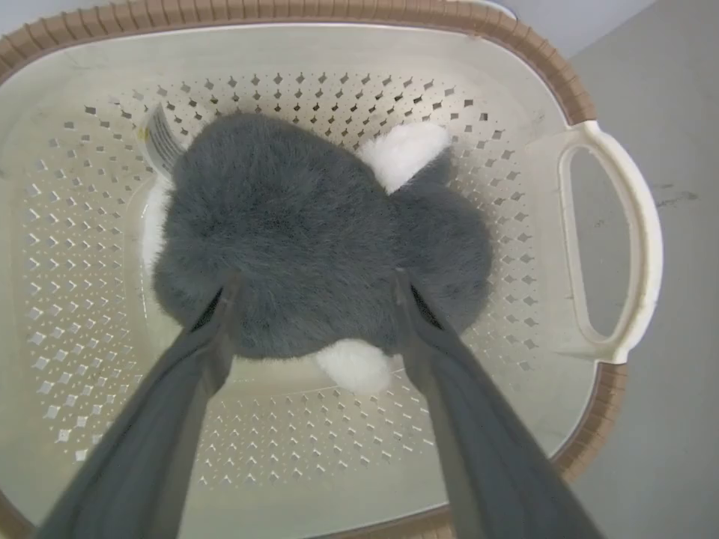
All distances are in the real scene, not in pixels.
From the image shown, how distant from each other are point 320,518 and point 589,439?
13.0 cm

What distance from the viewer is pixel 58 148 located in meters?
0.15

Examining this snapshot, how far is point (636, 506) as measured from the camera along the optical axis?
357mm

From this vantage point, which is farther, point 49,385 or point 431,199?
point 431,199

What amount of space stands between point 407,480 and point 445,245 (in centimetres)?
12.0

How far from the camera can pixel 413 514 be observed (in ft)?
0.53

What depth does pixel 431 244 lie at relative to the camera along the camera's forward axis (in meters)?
0.20

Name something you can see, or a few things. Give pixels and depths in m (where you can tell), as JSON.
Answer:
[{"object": "cream perforated plastic basket", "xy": [255, 11]}, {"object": "fluffy black-and-white plush toy", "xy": [299, 224], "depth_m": 0.169}]

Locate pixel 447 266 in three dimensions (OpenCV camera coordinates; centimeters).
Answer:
(4.7, -0.2, 20.4)

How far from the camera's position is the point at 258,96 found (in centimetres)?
20.5

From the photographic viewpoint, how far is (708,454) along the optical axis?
14.71 inches

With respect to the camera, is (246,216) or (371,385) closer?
(246,216)

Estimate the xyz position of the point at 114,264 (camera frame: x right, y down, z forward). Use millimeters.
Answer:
(-147, -3, 204)

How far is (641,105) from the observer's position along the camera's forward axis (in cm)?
35.9

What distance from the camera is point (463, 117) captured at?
0.762 ft

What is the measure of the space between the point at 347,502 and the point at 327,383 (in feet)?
0.38

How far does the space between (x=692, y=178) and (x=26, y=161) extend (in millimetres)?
525
